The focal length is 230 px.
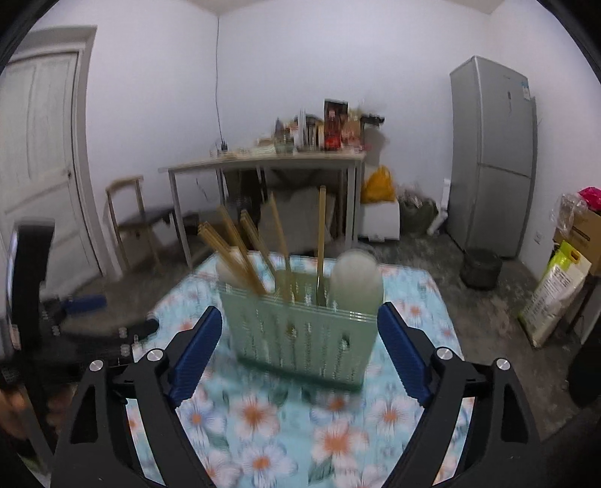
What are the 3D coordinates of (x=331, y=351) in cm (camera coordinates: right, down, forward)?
(3.8, 11.5, 23.8)

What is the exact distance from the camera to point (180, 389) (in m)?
0.067

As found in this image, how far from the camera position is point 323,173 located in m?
1.924

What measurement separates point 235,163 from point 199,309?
0.891m

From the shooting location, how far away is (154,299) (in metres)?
1.206

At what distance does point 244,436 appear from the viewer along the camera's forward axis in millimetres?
199

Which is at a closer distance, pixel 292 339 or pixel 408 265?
pixel 292 339

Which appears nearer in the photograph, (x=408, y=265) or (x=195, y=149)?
(x=408, y=265)

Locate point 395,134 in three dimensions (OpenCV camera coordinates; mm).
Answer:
(932, -1080, 1877)

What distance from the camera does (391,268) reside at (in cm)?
50.4

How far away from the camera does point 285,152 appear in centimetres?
125.7

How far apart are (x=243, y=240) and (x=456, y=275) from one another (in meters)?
1.512

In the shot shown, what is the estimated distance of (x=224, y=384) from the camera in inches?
10.38

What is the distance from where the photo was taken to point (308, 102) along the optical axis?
199.1 cm

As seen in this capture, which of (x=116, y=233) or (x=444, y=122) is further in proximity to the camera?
(x=444, y=122)

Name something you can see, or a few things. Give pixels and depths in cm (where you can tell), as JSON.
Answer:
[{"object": "white spoon", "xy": [357, 281], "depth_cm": 23.1}, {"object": "grey fridge", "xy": [492, 157]}, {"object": "cluttered desk", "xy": [262, 161], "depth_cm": 105.0}]

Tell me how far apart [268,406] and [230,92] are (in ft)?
9.438

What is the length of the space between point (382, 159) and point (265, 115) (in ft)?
4.287
